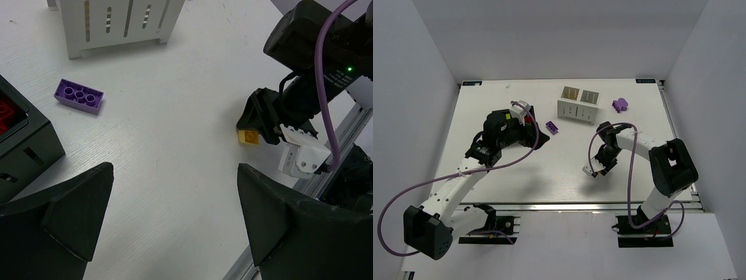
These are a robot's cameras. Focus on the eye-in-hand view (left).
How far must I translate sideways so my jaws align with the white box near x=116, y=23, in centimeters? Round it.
10 cm left
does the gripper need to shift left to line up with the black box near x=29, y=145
Yes
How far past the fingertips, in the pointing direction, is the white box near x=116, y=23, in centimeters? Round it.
28 cm
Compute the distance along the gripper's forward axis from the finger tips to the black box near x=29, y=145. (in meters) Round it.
0.05 m
